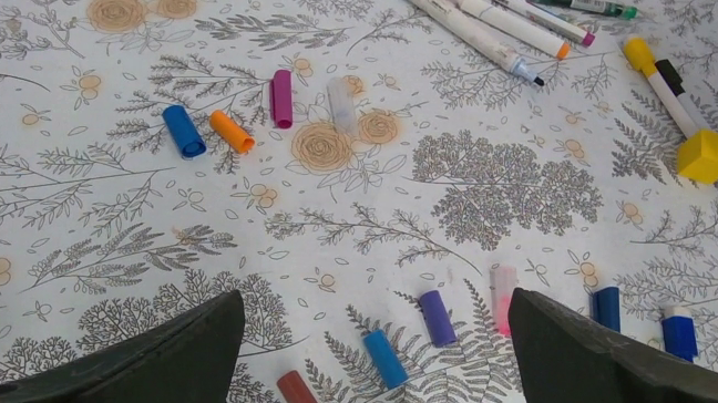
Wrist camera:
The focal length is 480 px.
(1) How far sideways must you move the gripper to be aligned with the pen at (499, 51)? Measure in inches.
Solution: Maybe 3.5 in right.
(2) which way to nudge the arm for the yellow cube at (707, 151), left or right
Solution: Hmm, right.
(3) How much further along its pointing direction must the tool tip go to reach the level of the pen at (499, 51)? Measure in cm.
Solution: Looks like 25.6 cm.
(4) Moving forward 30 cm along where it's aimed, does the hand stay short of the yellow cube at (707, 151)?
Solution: No.
